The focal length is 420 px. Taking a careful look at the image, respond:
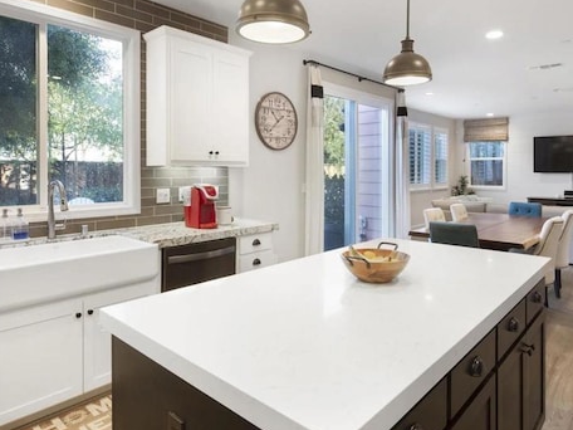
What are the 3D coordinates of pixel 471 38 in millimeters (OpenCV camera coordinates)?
(1802, -1718, 3976)

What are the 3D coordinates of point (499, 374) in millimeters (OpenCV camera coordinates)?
(717, 533, 1416)

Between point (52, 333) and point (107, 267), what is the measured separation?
419 mm

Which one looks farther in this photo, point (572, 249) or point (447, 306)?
point (572, 249)

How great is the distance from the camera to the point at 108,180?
308 cm

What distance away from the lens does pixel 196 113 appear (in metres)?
3.11

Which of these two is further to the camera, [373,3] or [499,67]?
[499,67]

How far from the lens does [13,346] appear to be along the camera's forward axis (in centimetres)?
209

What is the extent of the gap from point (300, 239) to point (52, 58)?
278cm

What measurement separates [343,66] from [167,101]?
2.74 meters

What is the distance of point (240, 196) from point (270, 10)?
99.6 inches

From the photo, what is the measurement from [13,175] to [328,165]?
3.45 m

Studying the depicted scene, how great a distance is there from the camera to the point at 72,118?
2876 mm

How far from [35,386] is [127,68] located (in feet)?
7.09

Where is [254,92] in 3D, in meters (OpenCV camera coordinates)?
(-0.31, -1.17, 3.94)

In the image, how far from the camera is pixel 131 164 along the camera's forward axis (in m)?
3.11

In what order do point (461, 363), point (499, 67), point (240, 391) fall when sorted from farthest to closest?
point (499, 67) > point (461, 363) > point (240, 391)

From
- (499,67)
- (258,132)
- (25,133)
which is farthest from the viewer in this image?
(499,67)

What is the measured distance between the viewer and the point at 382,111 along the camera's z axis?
591cm

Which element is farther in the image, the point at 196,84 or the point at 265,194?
the point at 265,194

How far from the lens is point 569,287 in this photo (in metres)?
4.92

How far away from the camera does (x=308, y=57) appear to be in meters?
4.50

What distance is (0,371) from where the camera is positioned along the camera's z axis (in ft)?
6.76
